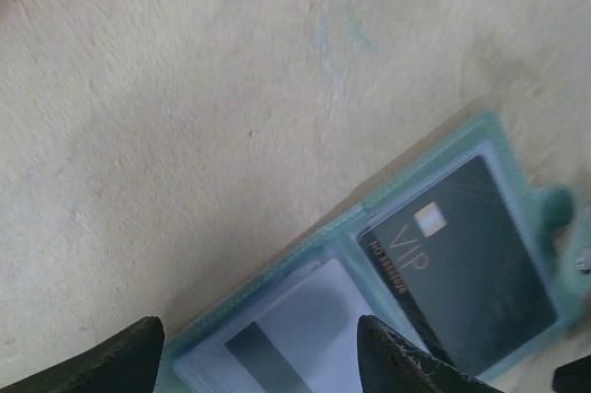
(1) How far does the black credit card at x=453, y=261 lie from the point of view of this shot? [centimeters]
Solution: Around 16.7cm.
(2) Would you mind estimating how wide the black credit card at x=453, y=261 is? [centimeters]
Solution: Around 5.5cm.
